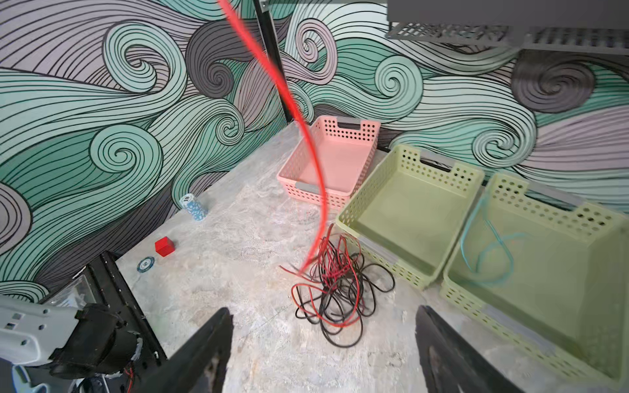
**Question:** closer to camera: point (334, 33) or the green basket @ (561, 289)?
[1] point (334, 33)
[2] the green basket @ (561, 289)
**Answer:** 2

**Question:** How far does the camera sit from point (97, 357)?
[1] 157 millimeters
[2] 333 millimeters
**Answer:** 2

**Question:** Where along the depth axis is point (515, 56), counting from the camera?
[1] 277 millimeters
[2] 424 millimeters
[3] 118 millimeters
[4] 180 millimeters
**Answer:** 2

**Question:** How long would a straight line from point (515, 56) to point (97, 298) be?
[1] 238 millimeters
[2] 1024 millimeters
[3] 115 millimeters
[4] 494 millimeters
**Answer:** 2

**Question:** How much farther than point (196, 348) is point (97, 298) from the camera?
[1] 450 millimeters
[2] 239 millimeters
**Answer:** 1

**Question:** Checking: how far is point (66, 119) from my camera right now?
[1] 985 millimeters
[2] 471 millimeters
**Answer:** 2

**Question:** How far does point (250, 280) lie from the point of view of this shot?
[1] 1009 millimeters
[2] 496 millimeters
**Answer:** 2

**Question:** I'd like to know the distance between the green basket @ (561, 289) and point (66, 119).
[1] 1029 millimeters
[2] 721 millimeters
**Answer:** 1

